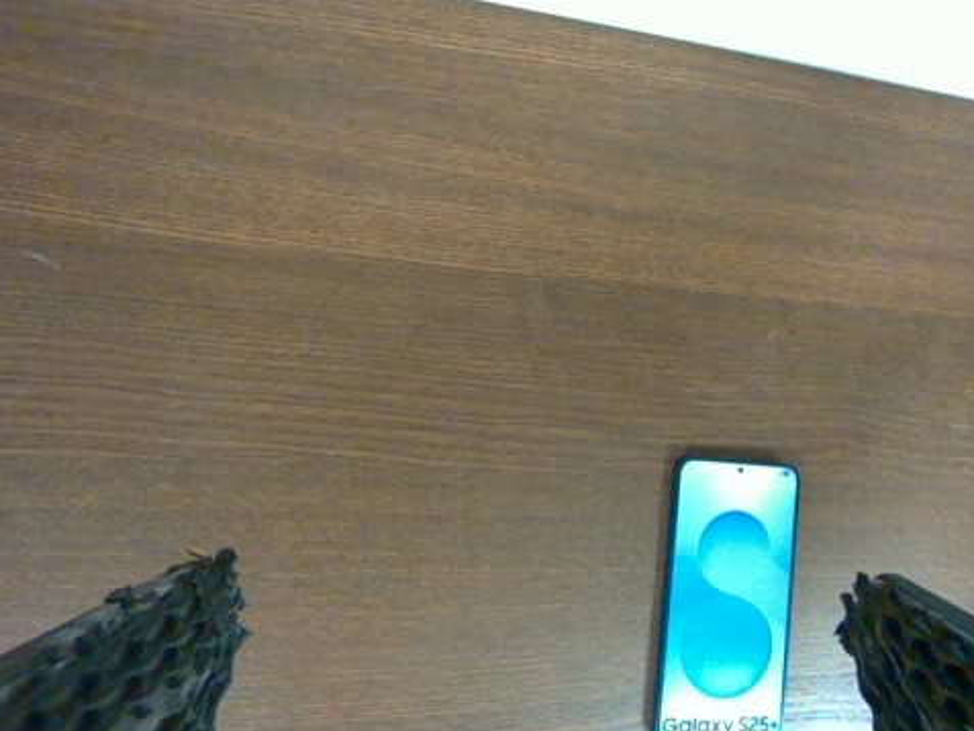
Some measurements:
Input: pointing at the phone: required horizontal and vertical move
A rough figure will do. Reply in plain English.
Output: Go 93 mm to the right and 217 mm down.
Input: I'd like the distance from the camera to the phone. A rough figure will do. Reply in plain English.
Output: I'd estimate 365 mm.
